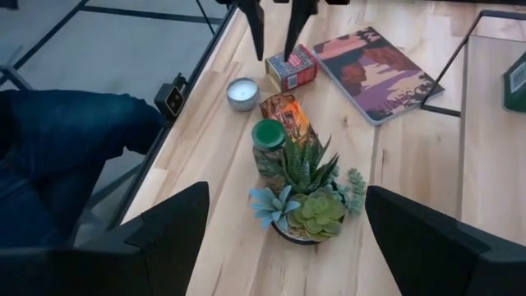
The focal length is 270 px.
To face the small red tin at pixel [292, 67] head-on, the hand should translate four centimetres to the right and three centimetres up.
The approach-axis offset between the TCP and the small red tin at pixel [292, 67] is forty-one centimetres.
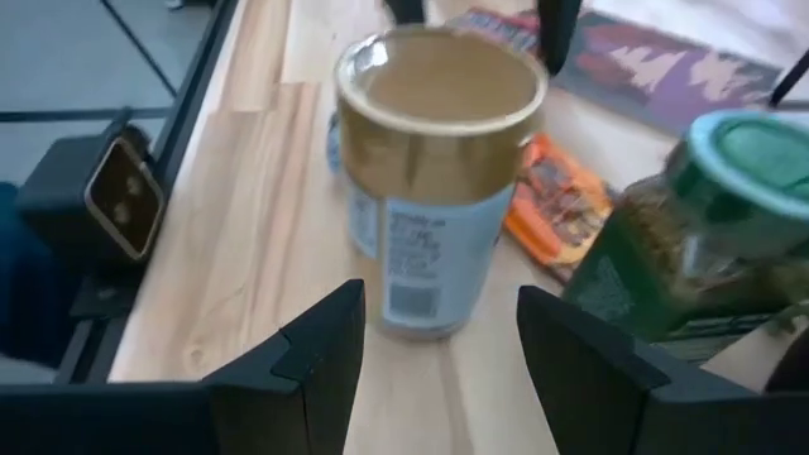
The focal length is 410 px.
To face the gold-lidded tan jar at pixel [430, 178] head-on, the hand should translate zero centimetres to the left and three centimetres up.
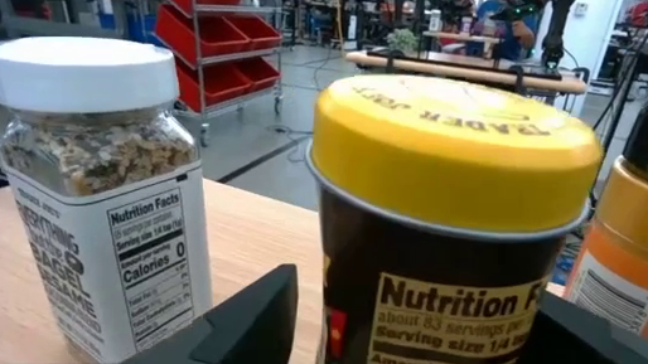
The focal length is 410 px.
To face the white-lidded jar at pixel [95, 187] head-on, the hand should translate eight centimetres to the left and two centimetres up.
